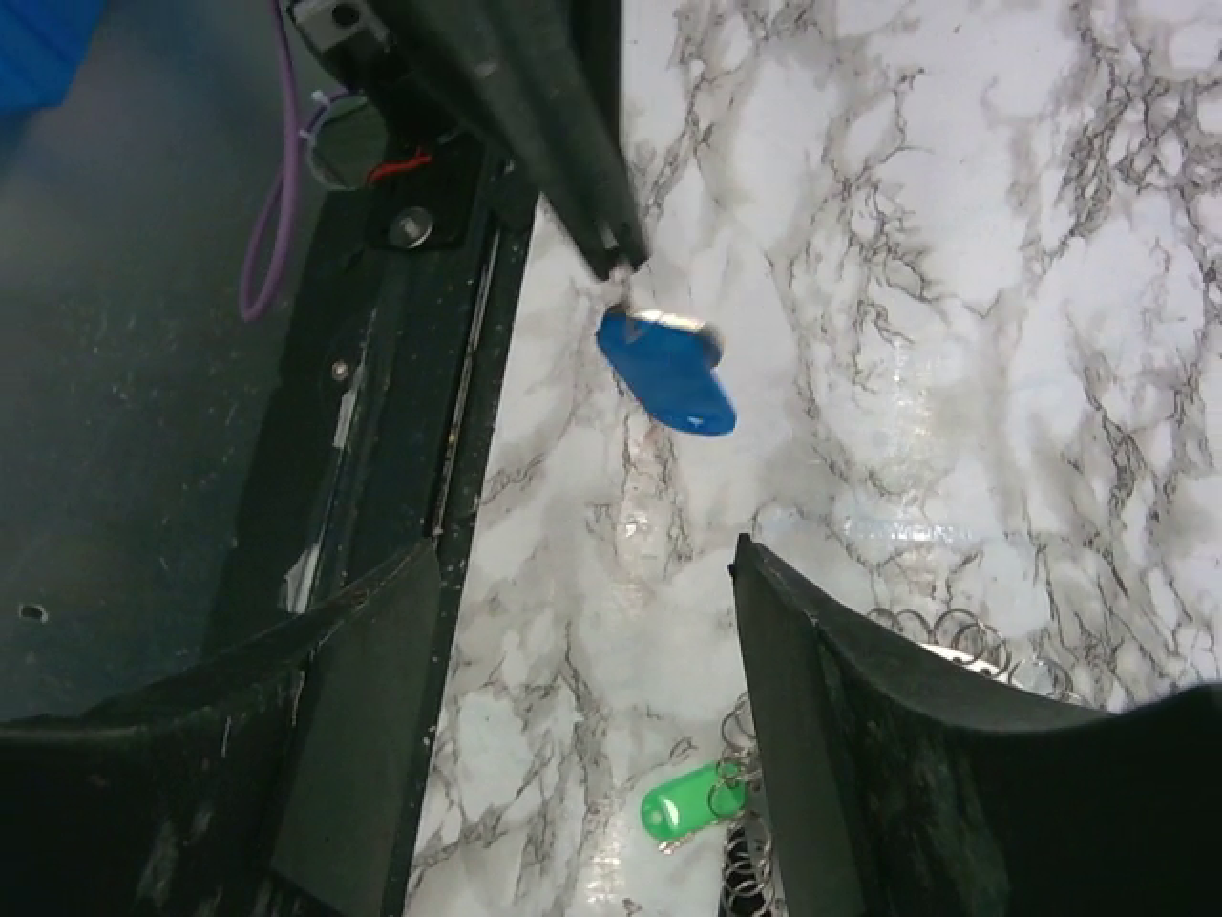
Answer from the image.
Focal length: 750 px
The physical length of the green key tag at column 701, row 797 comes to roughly 0.048 m.
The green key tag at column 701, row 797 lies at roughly 0.324 m from the camera.
